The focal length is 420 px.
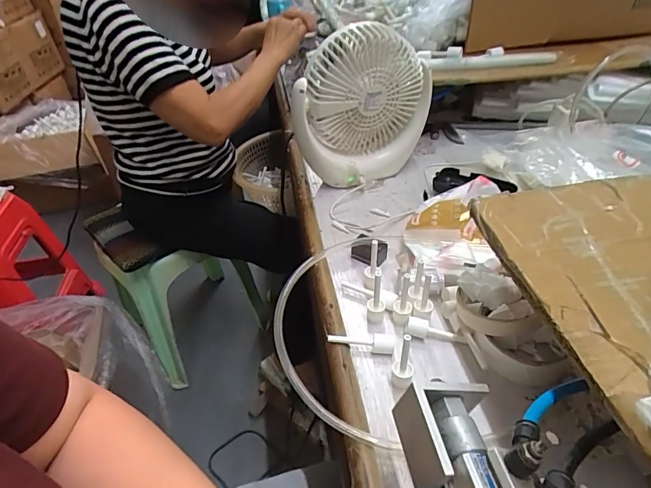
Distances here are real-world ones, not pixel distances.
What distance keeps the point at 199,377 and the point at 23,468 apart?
118.0cm

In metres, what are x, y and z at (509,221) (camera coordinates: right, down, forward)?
(0.158, -0.019, 0.360)

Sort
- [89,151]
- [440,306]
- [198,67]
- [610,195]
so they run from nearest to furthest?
[610,195] → [440,306] → [198,67] → [89,151]

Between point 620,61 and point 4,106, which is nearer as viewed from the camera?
point 620,61

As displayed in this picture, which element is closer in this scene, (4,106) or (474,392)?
(474,392)

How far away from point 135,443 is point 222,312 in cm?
115.0

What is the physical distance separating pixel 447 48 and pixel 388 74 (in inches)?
9.54

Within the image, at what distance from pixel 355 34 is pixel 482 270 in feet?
1.08

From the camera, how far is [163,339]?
1.07 m

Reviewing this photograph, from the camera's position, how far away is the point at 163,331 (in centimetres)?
106.1

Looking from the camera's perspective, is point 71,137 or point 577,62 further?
point 71,137

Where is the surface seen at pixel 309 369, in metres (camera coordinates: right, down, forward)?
(-0.041, 0.318, 1.068)

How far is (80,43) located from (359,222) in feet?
1.78

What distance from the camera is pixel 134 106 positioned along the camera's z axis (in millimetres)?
744

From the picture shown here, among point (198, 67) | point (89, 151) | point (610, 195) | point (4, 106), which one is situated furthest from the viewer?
point (4, 106)

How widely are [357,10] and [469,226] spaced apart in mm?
667

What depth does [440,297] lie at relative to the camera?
46.1 cm

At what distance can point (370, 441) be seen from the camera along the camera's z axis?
334 mm

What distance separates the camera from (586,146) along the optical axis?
1.862 ft

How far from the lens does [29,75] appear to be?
2.23 meters

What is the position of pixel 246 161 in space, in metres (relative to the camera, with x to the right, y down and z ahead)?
(-0.220, -0.232, 1.176)

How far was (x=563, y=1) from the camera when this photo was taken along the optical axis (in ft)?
2.42

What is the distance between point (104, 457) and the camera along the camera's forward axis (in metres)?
0.25
